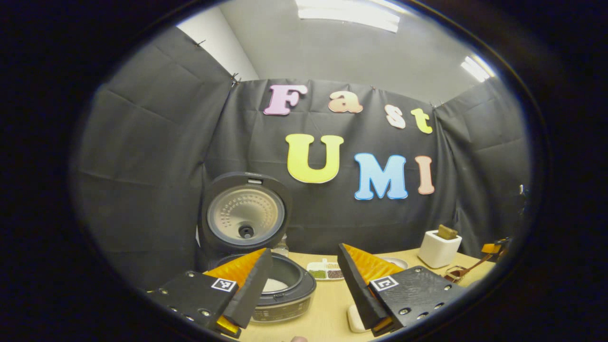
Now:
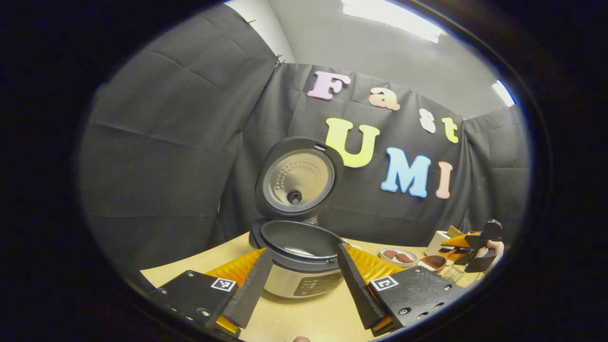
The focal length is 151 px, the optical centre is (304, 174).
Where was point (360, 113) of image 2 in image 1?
[321, 123]
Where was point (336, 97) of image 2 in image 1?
[294, 110]
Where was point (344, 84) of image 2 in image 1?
[301, 95]
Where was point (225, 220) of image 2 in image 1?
[207, 250]
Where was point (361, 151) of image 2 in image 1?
[327, 164]
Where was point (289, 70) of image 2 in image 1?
[244, 89]
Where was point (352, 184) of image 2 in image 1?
[323, 200]
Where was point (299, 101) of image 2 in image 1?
[255, 122]
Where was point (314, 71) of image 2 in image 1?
[270, 86]
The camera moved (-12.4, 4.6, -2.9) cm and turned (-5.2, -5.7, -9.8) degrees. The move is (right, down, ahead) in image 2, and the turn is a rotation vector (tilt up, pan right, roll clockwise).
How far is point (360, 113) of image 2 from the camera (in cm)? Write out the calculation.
In image 1: (321, 123)
Lens distortion: too large to triangulate
Estimated depth ≈ 94.2 cm
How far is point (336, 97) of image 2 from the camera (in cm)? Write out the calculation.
In image 1: (294, 110)
Lens distortion: too large to triangulate
Estimated depth ≈ 97.5 cm
